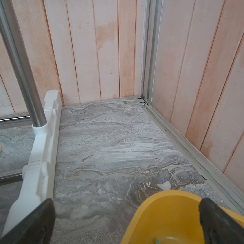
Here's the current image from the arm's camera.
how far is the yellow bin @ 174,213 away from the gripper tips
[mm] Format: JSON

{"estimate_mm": 97}

